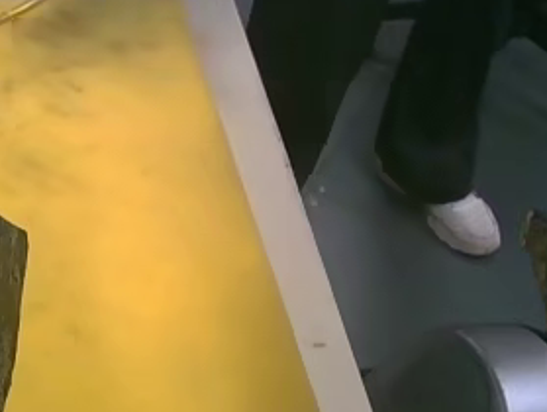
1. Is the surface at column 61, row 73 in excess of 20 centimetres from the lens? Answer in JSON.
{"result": true}
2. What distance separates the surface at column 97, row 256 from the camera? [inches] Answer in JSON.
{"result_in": 9.1}
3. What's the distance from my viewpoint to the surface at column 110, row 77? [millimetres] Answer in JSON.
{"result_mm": 296}
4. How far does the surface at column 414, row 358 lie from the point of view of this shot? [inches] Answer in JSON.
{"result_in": 14.7}
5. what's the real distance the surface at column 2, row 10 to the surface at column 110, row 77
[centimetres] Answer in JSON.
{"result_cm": 7.1}
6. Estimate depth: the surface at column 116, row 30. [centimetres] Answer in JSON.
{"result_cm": 32.0}
